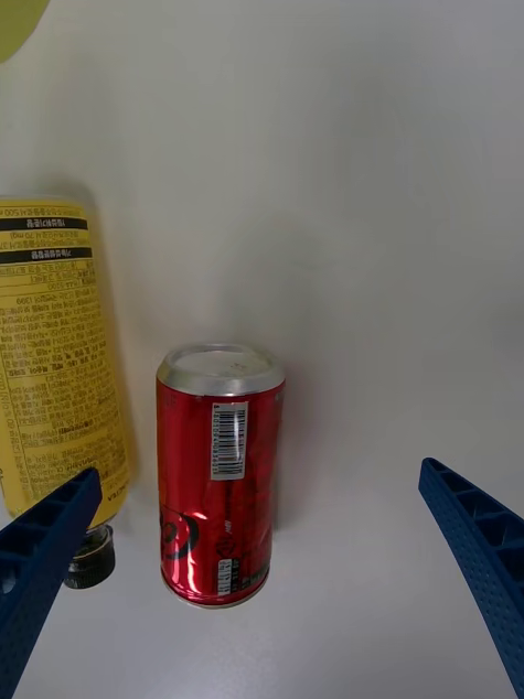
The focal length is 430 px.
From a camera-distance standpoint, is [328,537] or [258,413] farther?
[328,537]

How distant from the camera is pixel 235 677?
263 millimetres

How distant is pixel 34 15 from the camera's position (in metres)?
0.208

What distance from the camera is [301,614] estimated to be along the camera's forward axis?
0.226 metres

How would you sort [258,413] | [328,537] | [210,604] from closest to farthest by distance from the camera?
[258,413]
[210,604]
[328,537]

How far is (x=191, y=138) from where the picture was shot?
0.615ft

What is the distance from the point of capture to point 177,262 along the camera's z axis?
0.680ft

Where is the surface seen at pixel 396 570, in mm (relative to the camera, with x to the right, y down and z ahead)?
(61, 100, 193)

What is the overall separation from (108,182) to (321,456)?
0.169 metres

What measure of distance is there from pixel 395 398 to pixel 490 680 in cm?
13.2

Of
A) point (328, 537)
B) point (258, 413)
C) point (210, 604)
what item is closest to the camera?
point (258, 413)

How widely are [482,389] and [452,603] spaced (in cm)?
9.9

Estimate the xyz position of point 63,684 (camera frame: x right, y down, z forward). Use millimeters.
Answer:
(-171, 289, 369)

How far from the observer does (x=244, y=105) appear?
173mm

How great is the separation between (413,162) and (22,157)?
0.210 metres

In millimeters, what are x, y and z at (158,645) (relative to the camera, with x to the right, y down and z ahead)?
(-71, 203, 292)

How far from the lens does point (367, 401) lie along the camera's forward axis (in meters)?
0.180

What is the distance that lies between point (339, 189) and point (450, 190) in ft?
0.130

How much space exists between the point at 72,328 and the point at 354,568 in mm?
174

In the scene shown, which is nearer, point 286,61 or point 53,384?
point 286,61

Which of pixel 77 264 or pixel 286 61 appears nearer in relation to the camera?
pixel 286 61

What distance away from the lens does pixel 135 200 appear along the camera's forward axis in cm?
21.0

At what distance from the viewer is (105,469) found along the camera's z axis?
218mm
